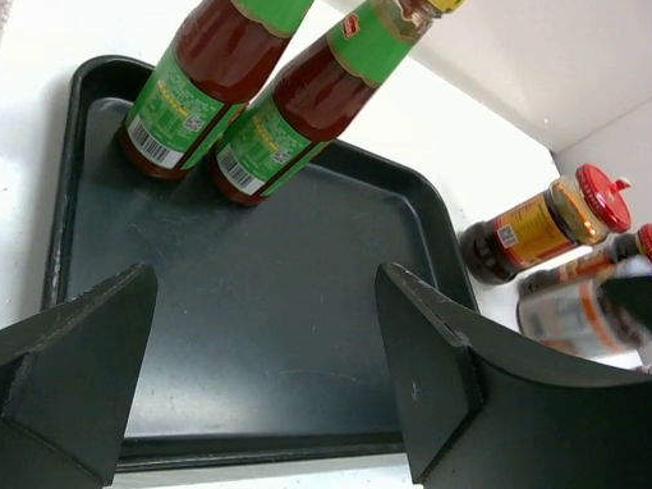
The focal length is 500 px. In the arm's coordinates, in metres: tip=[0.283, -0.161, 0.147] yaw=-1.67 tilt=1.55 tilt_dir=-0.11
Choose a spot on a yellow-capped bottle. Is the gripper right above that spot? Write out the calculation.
Yellow-capped bottle: at (310, 103)
Where the gripper would land: (101, 394)
Error right in the picture ≈ 0.045 m
Error up in the picture ≈ 0.140 m
Picture right, in the arm's axes = (cos(yaw), sin(yaw)) = (cos(-1.67), sin(-1.67)) = (-0.099, -0.995)
Picture up, in the arm's axes = (-sin(yaw), cos(yaw)) = (0.995, -0.099)
Move = error right · picture right + error up · picture up = 0.045 · (-0.099, -0.995) + 0.140 · (0.995, -0.099) = (0.135, -0.059) m
New position = tip + move = (0.283, -0.161) + (0.135, -0.059) = (0.418, -0.220) m
Distance to move = √(0.135² + (-0.059)²) = 0.147 m
Lined up (within 0.02 m)? 0.147 ≥ 0.02, so no
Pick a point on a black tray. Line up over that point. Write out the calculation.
Black tray: at (265, 369)
Where the gripper would land: (101, 394)
Error right in the picture ≈ 0.091 m
Error up in the picture ≈ 0.033 m
Picture right, in the arm's axes = (cos(yaw), sin(yaw)) = (cos(-1.67), sin(-1.67)) = (-0.099, -0.995)
Picture up, in the arm's axes = (-sin(yaw), cos(yaw)) = (0.995, -0.099)
Move = error right · picture right + error up · picture up = 0.091 · (-0.099, -0.995) + 0.033 · (0.995, -0.099) = (0.024, -0.094) m
New position = tip + move = (0.283, -0.161) + (0.024, -0.094) = (0.307, -0.255) m
Distance to move = √(0.024² + (-0.094)²) = 0.097 m
Lined up before moving (within 0.02 m)? 0.097 ≥ 0.02, so no
